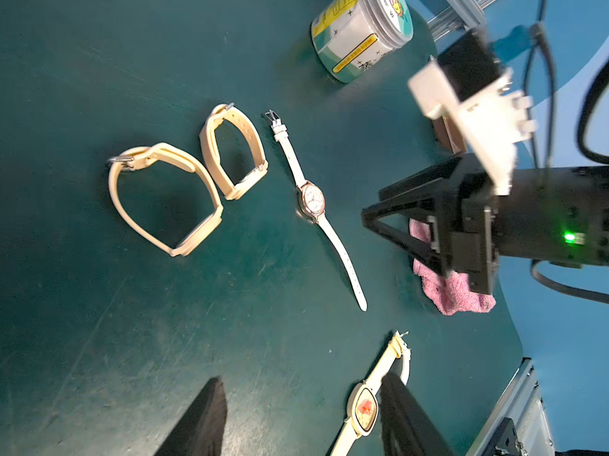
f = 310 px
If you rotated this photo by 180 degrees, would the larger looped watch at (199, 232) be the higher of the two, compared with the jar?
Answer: Yes
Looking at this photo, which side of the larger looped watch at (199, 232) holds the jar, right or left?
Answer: Right
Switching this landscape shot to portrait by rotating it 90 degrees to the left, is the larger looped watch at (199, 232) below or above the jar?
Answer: Below
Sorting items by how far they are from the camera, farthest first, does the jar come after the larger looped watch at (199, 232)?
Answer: No
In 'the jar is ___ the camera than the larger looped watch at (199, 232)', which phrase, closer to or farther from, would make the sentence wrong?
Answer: Closer to
